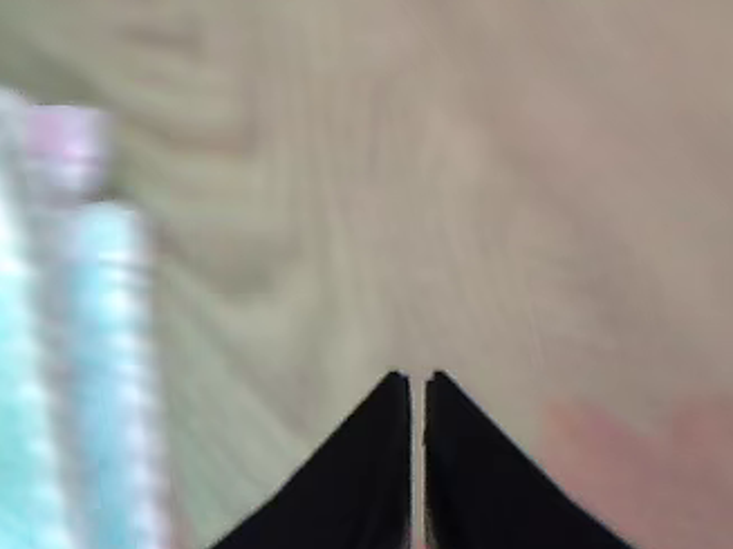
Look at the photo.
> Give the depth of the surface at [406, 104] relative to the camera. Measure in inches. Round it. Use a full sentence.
In this image, the depth of the surface at [406, 104] is roughly 8 in.
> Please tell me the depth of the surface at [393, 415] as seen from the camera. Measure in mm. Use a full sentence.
The surface at [393, 415] sits 116 mm from the camera.
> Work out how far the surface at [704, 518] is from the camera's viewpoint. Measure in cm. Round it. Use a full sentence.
The estimated depth of the surface at [704, 518] from the camera is 19 cm.
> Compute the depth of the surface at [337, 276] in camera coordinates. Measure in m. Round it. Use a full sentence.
The depth of the surface at [337, 276] is 0.20 m.
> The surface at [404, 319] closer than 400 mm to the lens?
Yes.
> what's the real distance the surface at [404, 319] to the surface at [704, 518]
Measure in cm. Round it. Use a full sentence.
A straight line from the surface at [404, 319] to the surface at [704, 518] would be 7 cm long.
